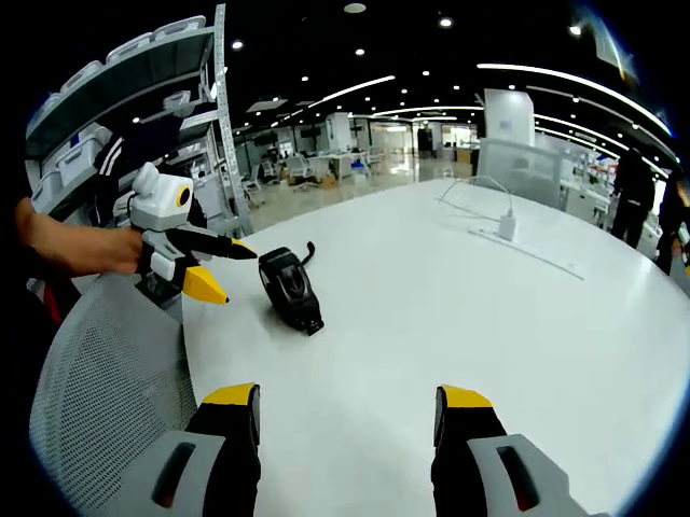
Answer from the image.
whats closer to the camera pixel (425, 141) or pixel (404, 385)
Pixel (404, 385).
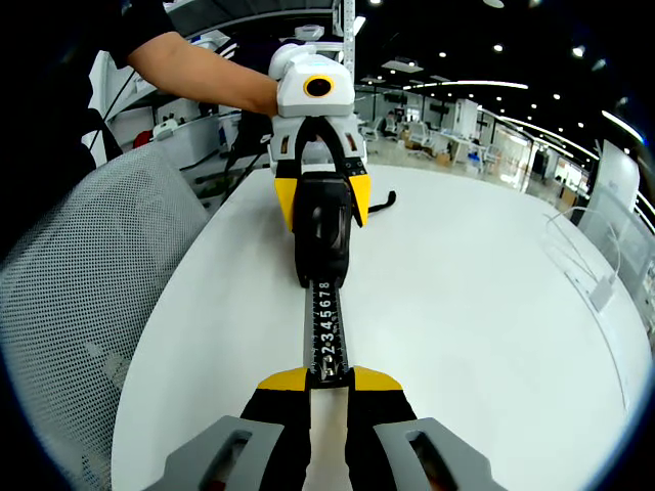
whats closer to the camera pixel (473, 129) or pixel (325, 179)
Pixel (325, 179).
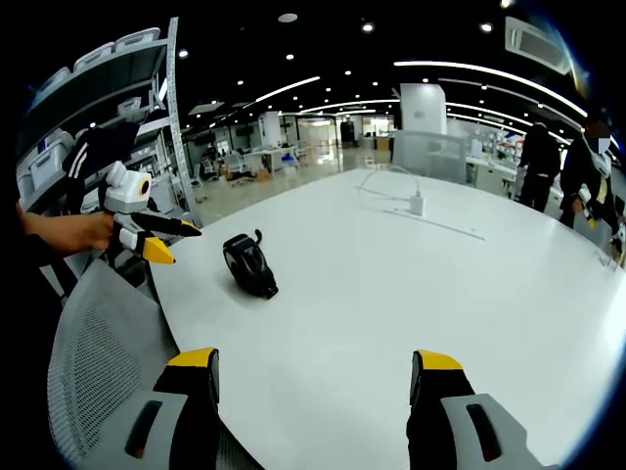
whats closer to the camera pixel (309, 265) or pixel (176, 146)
Pixel (309, 265).
